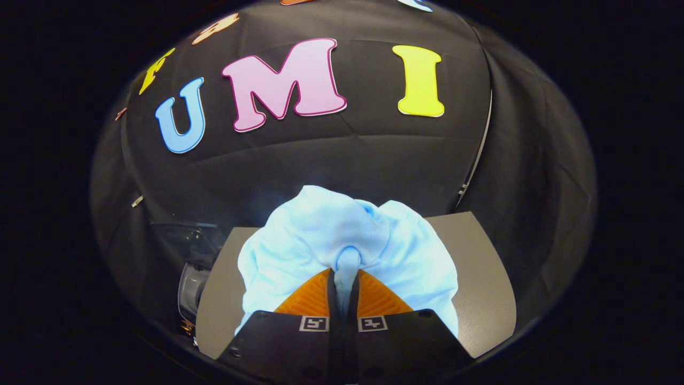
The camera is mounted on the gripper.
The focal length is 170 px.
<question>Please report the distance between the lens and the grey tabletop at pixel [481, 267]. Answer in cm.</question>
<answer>15.3</answer>
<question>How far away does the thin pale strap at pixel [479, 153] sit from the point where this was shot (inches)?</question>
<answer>19.7</answer>
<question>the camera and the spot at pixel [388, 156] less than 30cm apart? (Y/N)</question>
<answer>N</answer>
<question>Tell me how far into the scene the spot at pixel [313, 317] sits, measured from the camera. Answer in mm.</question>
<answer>68</answer>
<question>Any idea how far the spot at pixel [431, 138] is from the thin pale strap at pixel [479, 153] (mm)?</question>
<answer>236</answer>
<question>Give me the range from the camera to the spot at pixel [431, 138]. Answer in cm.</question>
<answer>47.8</answer>
